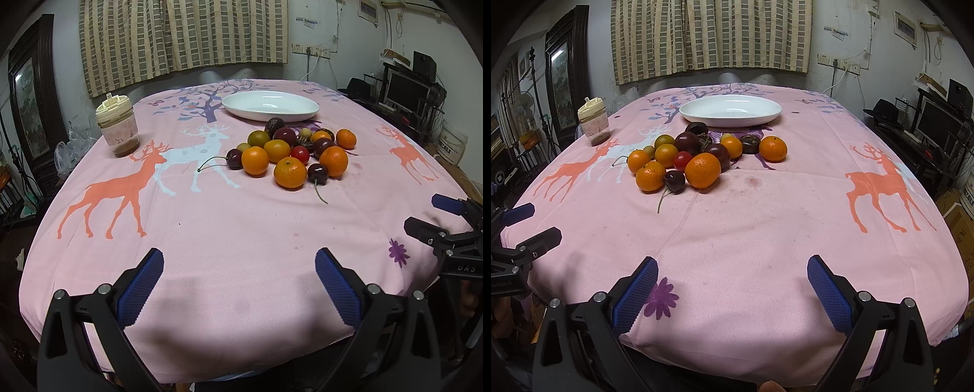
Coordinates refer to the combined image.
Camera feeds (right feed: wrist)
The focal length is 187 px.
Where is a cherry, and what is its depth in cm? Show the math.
Position in the image: (674, 180)
Opposite edges: (674, 170), (674, 194)
Apparent size = 194 - 170 = 24 px
Real size ≈ 2.9 cm
Distance = focal length × real size / apparent size = 187 × 2.9 / 24 = 22.6 cm
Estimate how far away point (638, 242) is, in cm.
16.1
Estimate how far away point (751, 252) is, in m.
0.151
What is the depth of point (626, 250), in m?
0.152
